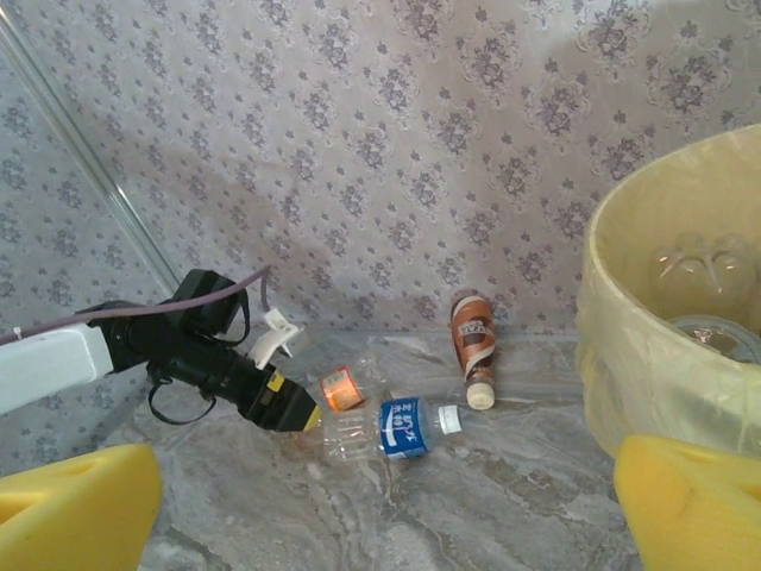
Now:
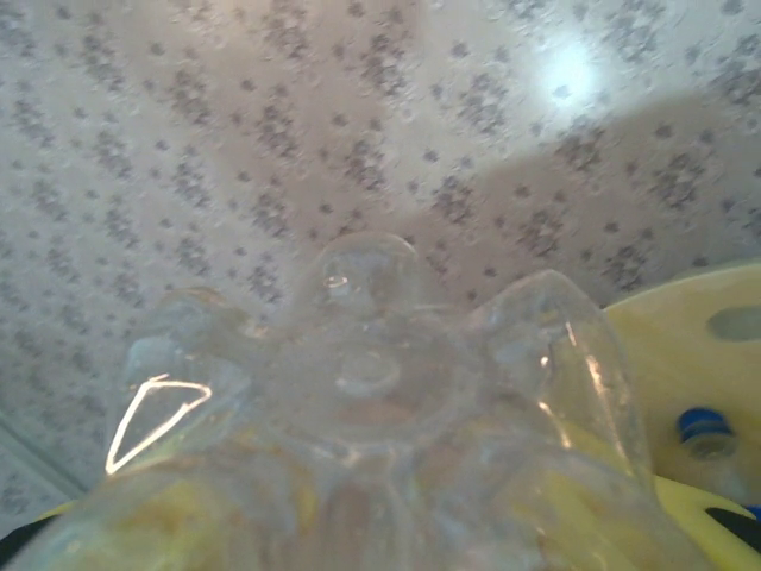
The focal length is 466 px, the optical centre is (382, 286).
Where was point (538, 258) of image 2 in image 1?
[676, 111]
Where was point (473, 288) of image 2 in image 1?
[597, 132]
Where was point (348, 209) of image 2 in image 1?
[504, 20]
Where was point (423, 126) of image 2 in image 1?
out of view
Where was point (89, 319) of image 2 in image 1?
[218, 96]
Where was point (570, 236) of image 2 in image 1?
[718, 91]
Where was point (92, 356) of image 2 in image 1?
[210, 136]
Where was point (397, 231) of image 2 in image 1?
[544, 53]
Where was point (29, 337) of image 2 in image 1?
[158, 105]
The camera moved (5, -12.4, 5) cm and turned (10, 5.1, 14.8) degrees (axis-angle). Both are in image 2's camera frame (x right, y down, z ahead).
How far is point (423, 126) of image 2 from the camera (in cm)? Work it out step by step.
Same point in image 1: out of view, so can't triangulate
Depth ≈ 39.9 cm
